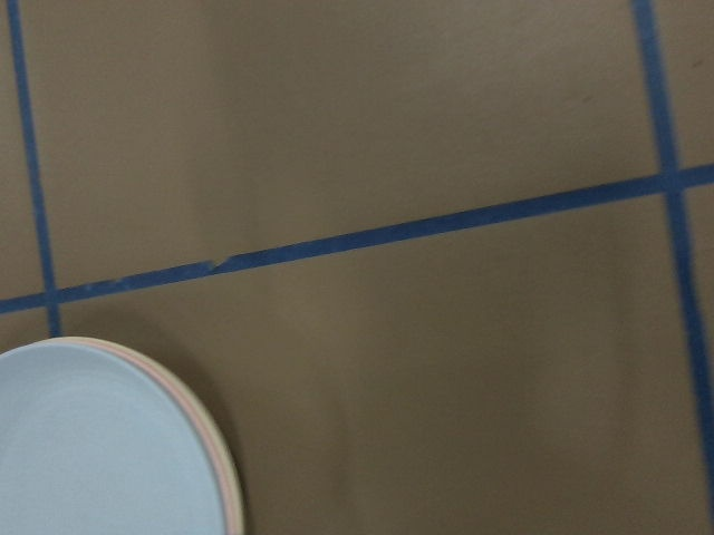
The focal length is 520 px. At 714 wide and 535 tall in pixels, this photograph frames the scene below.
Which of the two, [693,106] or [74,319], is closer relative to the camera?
[693,106]

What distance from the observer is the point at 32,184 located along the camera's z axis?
363 mm

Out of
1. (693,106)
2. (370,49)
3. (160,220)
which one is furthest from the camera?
(160,220)

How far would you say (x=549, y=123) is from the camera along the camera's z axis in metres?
0.286

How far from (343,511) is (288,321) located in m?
0.119

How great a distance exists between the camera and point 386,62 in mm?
307

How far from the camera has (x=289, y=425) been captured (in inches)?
12.53

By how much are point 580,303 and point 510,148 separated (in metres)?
0.094

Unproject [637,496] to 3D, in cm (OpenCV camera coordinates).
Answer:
(15.0, 12.4, 27.5)

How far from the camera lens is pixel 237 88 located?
0.328 metres

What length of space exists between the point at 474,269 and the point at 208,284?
0.168 metres

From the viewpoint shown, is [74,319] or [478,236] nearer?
[478,236]

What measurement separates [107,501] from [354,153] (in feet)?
0.906

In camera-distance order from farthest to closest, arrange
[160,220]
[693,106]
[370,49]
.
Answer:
1. [160,220]
2. [370,49]
3. [693,106]

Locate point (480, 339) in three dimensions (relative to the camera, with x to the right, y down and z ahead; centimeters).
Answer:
(6.9, 4.2, 29.4)

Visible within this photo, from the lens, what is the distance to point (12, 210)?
0.366 meters

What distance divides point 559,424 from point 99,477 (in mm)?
291

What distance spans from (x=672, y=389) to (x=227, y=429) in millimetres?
258

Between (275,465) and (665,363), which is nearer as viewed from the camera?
(665,363)

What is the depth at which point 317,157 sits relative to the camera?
0.316 meters

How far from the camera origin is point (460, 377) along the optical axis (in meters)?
0.296

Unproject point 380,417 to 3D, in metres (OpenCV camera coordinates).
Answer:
(0.013, 0.090, 0.306)

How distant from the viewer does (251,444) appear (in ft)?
1.059
